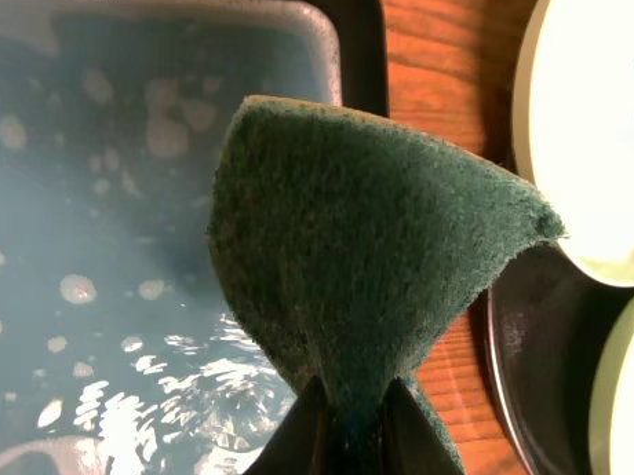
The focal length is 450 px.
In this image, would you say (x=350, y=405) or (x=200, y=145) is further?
(x=200, y=145)

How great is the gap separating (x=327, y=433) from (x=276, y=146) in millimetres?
53

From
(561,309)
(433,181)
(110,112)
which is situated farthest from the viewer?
(561,309)

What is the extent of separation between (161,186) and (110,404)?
8.8 cm

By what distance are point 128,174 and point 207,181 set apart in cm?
2.9

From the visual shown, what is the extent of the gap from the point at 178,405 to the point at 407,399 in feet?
0.452

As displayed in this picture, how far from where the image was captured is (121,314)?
0.594 feet

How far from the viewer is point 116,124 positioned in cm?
17.7

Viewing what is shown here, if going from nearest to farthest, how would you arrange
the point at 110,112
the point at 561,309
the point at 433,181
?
1. the point at 433,181
2. the point at 110,112
3. the point at 561,309

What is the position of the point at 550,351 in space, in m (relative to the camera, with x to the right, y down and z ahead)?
(0.127, 0.062, 0.233)

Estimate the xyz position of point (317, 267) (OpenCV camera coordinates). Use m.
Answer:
(0.000, 0.006, 0.085)

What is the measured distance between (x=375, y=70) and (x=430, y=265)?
13.9 centimetres

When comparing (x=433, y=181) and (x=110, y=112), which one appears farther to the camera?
(x=110, y=112)

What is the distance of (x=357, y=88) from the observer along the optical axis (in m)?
0.196

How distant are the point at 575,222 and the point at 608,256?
0.105ft

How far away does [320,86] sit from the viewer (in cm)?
19.6

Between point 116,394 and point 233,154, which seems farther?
point 116,394

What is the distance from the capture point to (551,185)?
211 mm

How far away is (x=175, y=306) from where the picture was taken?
7.32 inches

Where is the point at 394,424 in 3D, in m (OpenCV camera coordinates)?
(0.012, 0.030, 0.070)

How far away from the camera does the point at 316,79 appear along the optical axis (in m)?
0.196

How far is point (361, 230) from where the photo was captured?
8.1cm

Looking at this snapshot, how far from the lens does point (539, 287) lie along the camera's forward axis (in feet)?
0.751
